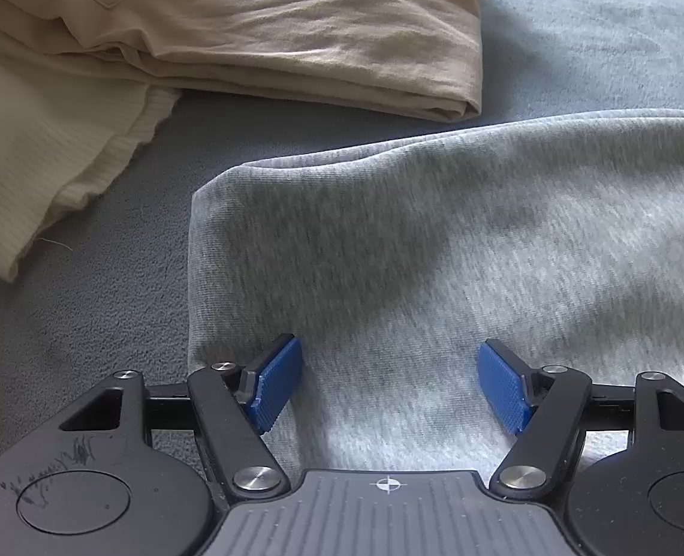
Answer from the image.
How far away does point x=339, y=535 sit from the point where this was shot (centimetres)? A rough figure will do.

That's 5 cm.

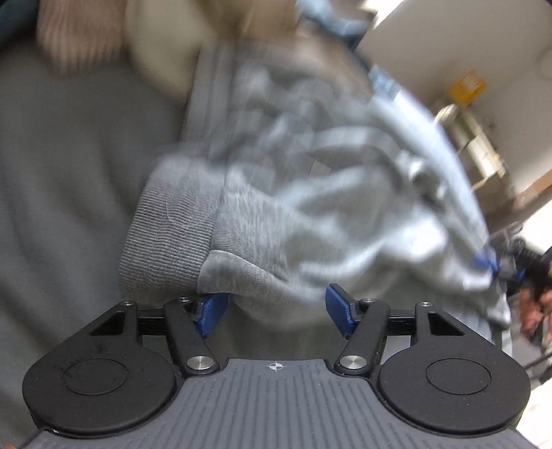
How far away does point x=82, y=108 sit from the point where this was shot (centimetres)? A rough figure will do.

That's 15 cm.

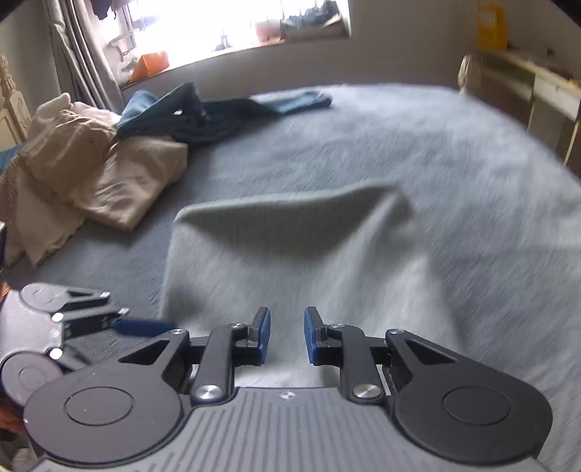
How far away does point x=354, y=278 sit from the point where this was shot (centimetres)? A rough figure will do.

That's 19 cm.

